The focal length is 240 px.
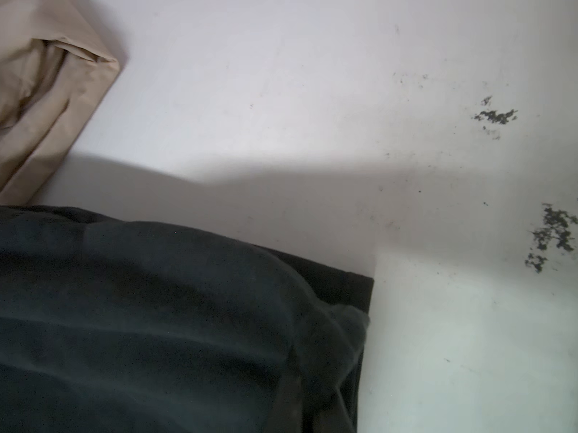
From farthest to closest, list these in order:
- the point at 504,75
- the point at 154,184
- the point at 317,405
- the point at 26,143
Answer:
1. the point at 26,143
2. the point at 154,184
3. the point at 504,75
4. the point at 317,405

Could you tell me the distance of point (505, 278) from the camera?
0.529ft

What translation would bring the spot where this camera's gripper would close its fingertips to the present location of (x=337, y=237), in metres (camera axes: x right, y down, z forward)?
(0.035, -0.032, 0.105)

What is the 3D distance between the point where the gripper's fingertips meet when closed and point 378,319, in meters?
0.109

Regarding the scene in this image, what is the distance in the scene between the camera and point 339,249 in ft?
0.650

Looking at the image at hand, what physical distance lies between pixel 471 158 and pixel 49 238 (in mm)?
317

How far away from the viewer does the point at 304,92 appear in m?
0.230

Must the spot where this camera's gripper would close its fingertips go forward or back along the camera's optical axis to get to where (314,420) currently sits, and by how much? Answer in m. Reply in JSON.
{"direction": "back", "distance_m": 0.032}

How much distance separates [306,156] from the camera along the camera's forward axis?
0.718 feet

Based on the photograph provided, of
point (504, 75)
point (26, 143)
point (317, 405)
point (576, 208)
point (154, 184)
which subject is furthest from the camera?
point (26, 143)

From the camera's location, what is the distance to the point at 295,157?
222 millimetres

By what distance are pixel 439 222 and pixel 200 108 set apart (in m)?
0.251

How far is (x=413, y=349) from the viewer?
0.563 ft

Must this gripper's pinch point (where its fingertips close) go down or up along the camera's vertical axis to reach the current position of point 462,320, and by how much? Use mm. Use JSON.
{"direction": "down", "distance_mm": 21}

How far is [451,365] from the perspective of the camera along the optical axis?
16.3 centimetres

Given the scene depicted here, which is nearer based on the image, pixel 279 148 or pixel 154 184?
pixel 279 148

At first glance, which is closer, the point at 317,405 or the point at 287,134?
the point at 317,405

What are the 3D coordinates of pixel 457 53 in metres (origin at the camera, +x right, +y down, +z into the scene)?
(0.145, -0.131, 0.195)

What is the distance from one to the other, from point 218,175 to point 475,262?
0.748ft

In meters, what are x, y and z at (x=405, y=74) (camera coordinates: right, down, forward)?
(0.103, -0.117, 0.205)

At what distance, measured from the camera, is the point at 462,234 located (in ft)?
0.568

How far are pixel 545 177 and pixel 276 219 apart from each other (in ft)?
0.680

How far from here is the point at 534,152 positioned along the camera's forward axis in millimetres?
167

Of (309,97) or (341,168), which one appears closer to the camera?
(341,168)

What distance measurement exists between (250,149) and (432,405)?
240 millimetres

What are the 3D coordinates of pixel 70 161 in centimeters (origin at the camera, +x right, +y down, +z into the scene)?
(-25.6, -6.2, 30.6)

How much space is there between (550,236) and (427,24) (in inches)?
7.55
